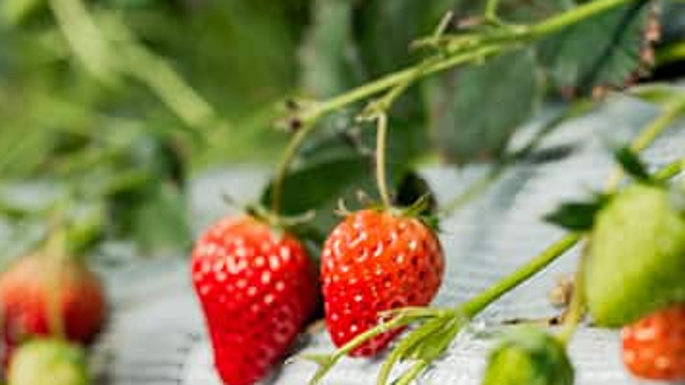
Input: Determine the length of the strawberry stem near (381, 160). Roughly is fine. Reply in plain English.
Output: It measures roughly 2 cm.
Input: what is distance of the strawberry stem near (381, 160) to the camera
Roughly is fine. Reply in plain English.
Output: I'd say 44 cm.
